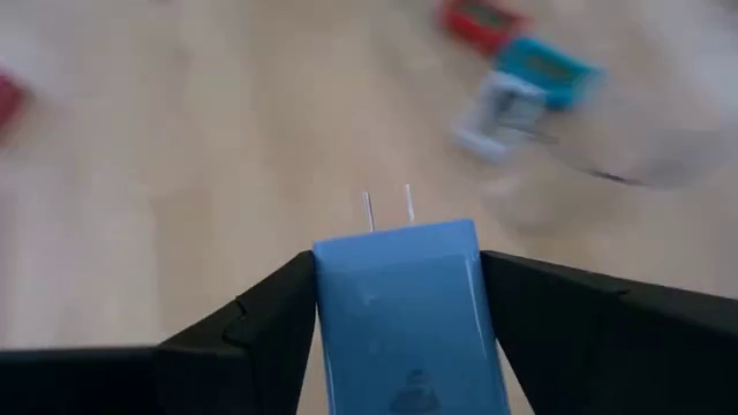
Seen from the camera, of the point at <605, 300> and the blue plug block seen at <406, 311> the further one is the blue plug block seen at <406, 311>.
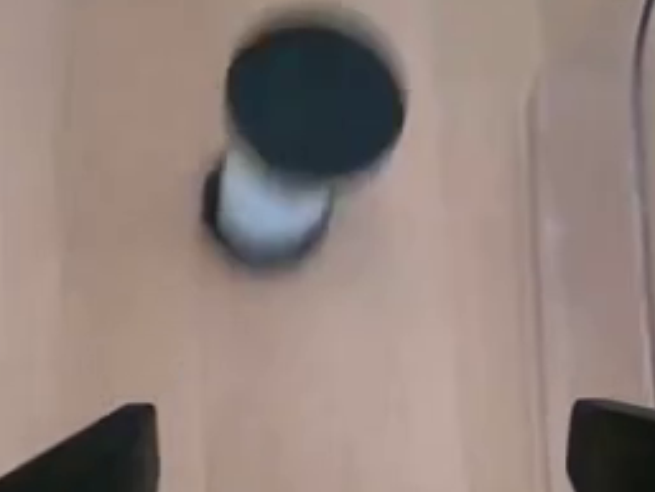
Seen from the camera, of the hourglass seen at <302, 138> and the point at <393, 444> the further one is the point at <393, 444>.
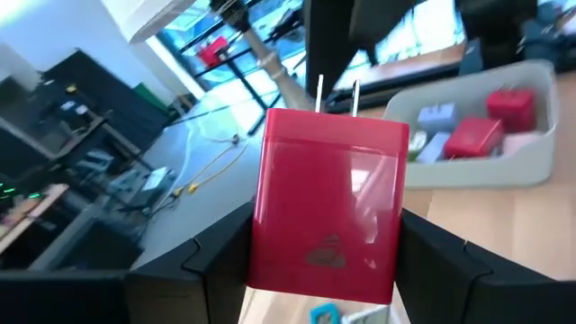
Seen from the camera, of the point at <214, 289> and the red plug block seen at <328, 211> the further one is the red plug block seen at <328, 211>.
